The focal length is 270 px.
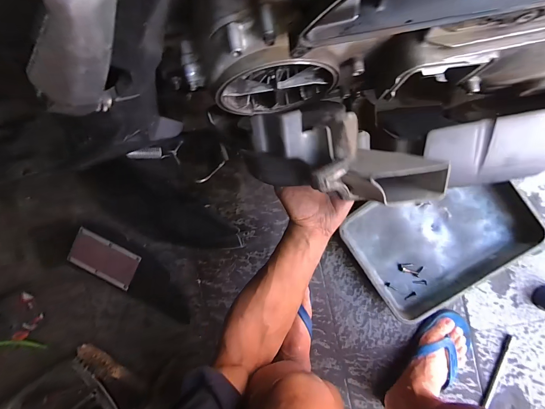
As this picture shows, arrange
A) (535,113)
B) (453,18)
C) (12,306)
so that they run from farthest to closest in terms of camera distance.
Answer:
(12,306) > (535,113) > (453,18)

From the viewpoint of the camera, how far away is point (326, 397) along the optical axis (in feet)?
0.85

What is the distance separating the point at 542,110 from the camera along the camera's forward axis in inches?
10.34

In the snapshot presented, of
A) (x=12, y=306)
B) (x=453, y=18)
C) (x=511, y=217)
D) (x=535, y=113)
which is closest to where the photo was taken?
(x=453, y=18)

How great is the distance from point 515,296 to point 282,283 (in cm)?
57.9

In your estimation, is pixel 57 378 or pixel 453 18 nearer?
pixel 453 18

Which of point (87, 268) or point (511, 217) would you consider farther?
point (87, 268)

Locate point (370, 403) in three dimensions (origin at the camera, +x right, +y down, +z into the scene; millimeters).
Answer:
(230, 464, 624)

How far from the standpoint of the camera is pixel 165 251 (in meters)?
0.66

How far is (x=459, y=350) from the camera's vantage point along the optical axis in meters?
0.59

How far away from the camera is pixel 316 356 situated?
63.9cm

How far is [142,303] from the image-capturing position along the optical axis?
70.1 centimetres

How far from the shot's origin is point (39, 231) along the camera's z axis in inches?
27.08

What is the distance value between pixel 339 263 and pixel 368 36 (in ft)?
1.68

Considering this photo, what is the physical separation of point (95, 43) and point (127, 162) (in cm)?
55.4

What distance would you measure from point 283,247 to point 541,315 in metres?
0.65

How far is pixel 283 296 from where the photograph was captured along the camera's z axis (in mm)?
387

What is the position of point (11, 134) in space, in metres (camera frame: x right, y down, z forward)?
(-0.397, -0.106, 0.415)

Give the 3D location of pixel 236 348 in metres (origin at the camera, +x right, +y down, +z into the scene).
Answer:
(-0.051, 0.205, 0.382)

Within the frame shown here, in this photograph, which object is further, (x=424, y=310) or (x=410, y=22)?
(x=424, y=310)

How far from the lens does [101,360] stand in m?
0.65

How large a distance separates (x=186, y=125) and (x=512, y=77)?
0.55 metres

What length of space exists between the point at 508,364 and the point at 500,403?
0.292 feet
